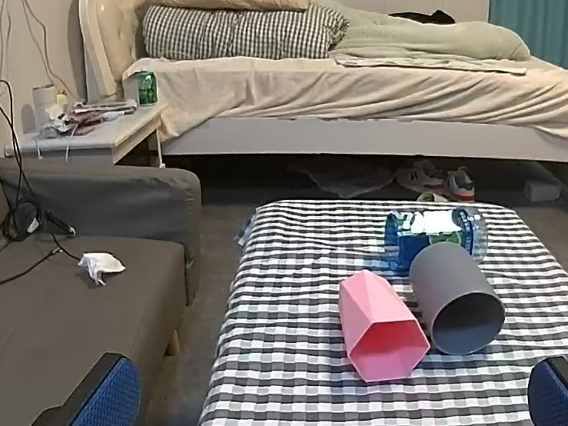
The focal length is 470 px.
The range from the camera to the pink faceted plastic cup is 14 inches.
